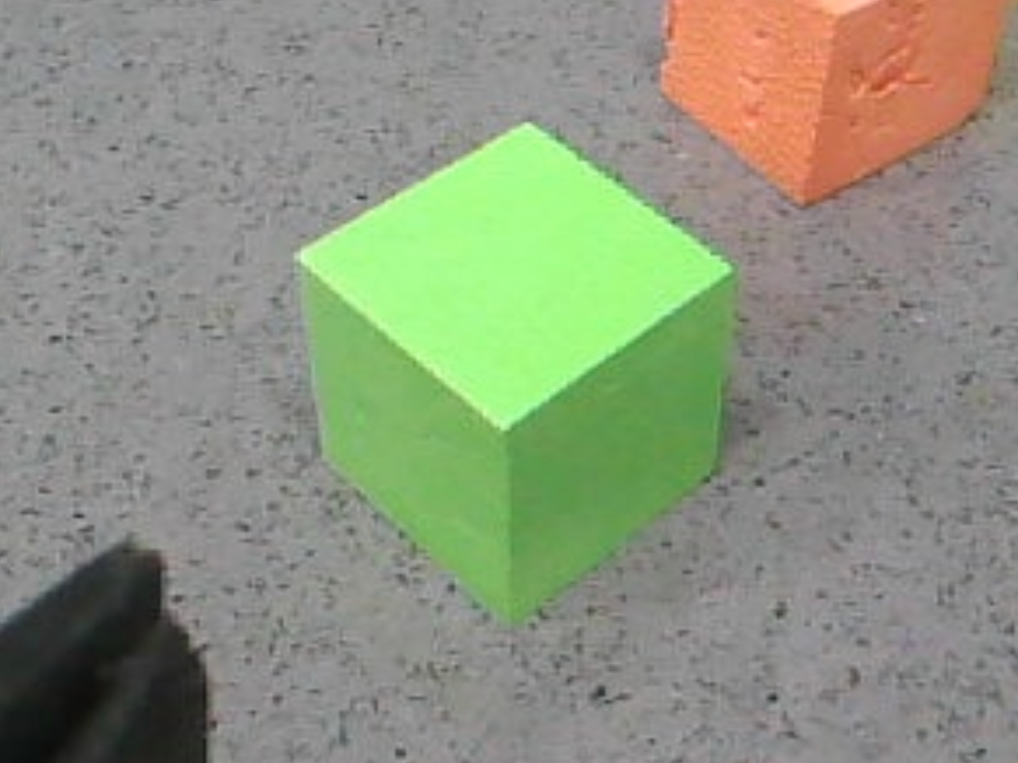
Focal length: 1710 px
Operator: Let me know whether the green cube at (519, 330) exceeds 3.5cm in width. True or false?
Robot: True.
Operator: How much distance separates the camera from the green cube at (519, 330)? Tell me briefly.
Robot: Around 31cm.
